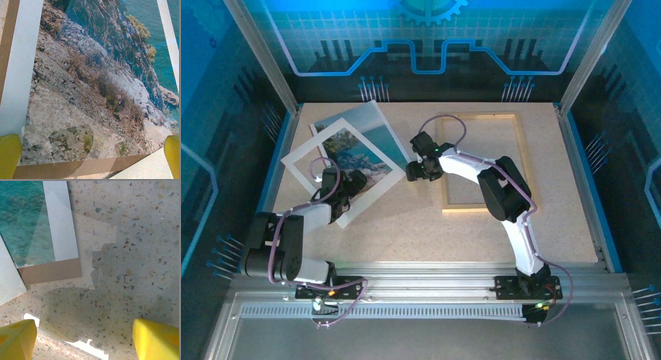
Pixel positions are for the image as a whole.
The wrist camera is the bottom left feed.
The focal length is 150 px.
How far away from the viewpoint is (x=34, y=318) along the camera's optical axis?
0.341ft

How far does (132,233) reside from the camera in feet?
0.298

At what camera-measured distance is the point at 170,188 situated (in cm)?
8.6

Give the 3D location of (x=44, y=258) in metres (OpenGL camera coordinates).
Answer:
(-0.031, 0.008, -0.100)

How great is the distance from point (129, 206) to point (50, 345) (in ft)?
0.355

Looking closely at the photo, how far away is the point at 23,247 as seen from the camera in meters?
0.101

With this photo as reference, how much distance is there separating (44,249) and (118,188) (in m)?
0.061

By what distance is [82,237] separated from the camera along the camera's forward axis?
9.5 centimetres

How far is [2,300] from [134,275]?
9.7cm

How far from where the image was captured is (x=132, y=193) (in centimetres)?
8.9

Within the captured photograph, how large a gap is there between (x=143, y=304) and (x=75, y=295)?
4.3cm

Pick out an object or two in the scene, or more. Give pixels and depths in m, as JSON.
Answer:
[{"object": "plain brown board", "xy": [51, 272], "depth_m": 0.099}]

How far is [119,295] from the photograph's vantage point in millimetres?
94

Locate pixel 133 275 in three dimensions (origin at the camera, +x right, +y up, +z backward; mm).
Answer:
(27, -3, -92)

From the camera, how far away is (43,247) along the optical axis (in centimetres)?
9.9
